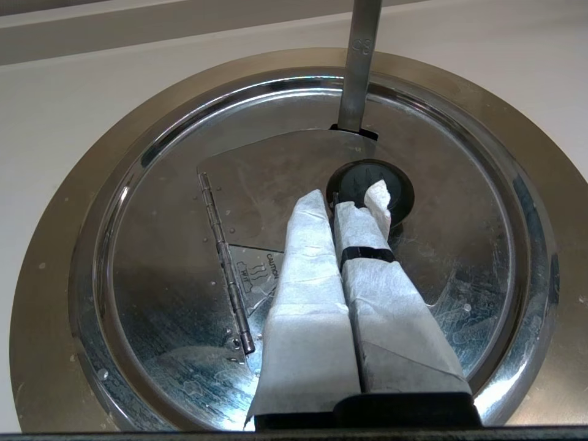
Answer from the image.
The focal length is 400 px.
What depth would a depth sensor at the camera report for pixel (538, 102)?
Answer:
roughly 242 mm
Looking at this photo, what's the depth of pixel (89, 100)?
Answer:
roughly 281 mm
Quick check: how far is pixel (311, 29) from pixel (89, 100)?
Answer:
roughly 170 mm
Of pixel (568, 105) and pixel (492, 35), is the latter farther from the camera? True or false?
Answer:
true
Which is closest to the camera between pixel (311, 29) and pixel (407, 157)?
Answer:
pixel (407, 157)
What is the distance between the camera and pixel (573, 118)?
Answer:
roughly 231 mm
